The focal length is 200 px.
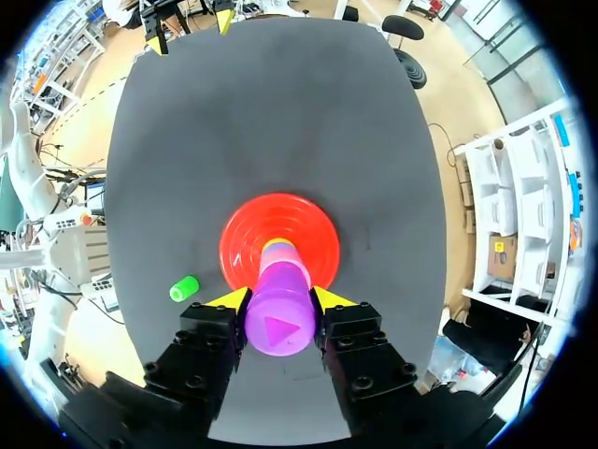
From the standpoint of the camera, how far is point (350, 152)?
288 millimetres

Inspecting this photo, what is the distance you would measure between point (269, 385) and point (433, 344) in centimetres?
35.6

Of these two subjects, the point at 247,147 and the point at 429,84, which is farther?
the point at 429,84

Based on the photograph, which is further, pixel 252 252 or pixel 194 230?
pixel 194 230

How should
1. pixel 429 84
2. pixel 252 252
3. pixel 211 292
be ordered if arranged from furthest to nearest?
pixel 429 84, pixel 211 292, pixel 252 252

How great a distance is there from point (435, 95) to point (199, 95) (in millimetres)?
1814

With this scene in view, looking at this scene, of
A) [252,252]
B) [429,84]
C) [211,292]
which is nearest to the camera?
[252,252]

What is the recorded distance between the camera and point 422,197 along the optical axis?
287mm

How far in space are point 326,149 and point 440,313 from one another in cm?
39.6

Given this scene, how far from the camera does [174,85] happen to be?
288 mm

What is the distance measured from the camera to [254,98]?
0.289m

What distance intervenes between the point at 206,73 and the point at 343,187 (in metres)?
0.343

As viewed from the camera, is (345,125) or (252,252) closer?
(252,252)

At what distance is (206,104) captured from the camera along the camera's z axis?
288 millimetres

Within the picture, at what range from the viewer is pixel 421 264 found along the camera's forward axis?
0.284 meters

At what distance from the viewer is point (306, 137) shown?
0.946 feet

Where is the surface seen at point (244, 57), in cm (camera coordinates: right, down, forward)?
(-8.7, -32.2, 29.1)

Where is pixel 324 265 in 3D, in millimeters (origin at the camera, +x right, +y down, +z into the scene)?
(51, 64, 263)

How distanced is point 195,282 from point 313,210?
0.208m

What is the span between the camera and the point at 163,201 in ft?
0.929

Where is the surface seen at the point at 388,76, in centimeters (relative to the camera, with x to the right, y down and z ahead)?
(21.0, -29.7, 29.3)

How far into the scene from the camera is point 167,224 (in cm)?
28.2

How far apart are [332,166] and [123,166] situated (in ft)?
1.294
